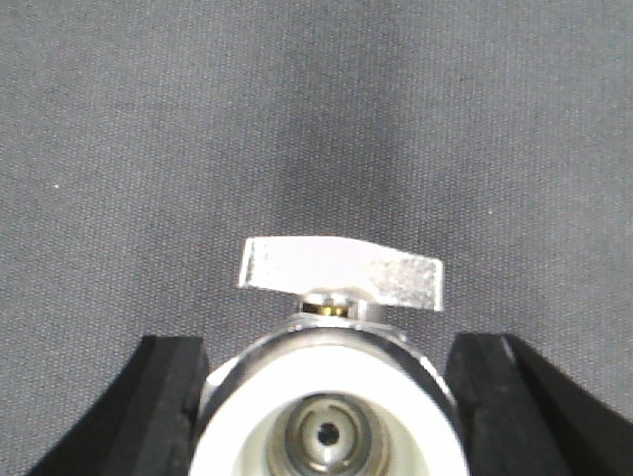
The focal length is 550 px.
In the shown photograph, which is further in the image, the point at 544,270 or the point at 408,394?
the point at 544,270

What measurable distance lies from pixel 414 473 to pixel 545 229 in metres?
0.174

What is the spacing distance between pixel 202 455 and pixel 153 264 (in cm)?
17.7

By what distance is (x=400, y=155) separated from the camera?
0.251 meters

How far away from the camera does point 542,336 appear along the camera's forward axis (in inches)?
9.33

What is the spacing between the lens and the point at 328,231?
9.78 inches

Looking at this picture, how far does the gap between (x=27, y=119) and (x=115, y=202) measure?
59 millimetres

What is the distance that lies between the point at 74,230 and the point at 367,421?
0.626 ft

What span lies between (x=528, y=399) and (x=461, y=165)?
0.563ft

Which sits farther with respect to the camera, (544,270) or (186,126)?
(186,126)

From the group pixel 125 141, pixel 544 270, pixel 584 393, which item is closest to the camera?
pixel 584 393

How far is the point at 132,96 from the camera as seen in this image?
264 millimetres

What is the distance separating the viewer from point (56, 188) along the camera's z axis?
0.852 ft

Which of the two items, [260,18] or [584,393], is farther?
[260,18]

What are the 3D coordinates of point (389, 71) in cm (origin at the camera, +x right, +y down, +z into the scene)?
(3.4, -7.8, 25.8)

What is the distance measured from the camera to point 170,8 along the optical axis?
270mm

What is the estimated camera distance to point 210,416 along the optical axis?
91 mm

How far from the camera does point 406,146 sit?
0.252 m

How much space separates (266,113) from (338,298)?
0.165m

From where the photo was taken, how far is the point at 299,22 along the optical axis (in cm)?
26.6

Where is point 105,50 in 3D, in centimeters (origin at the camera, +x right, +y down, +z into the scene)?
(-10.1, -9.0, 26.8)

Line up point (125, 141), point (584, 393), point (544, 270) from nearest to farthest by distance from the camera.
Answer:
point (584, 393), point (544, 270), point (125, 141)

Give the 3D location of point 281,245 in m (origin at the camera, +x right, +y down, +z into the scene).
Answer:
(-0.008, 0.002, 0.120)
